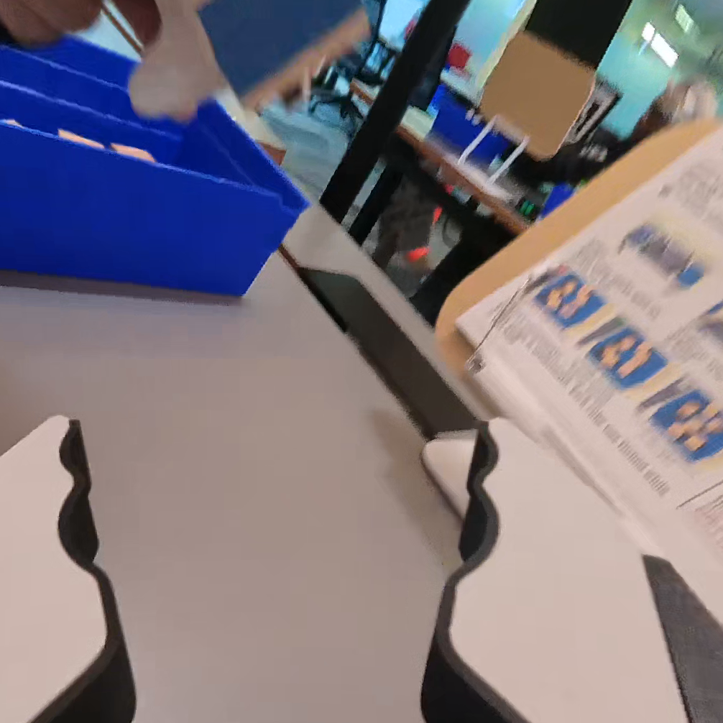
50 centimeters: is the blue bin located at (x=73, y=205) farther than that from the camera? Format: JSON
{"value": false}
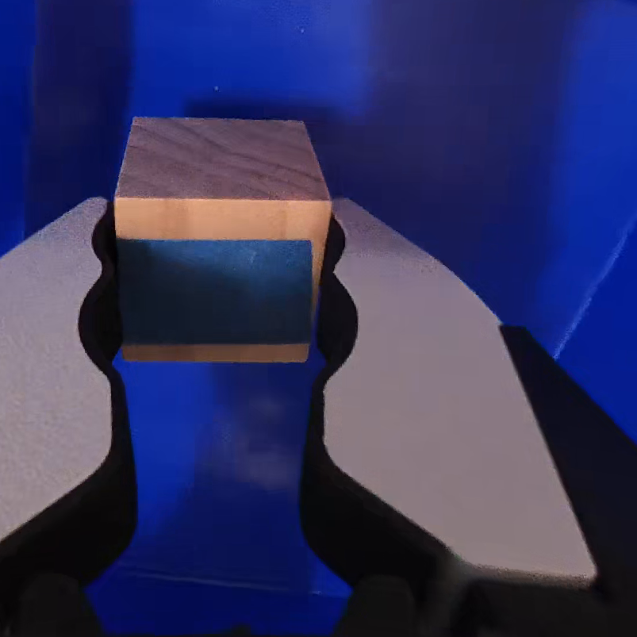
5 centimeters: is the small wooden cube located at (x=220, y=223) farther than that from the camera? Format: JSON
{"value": true}
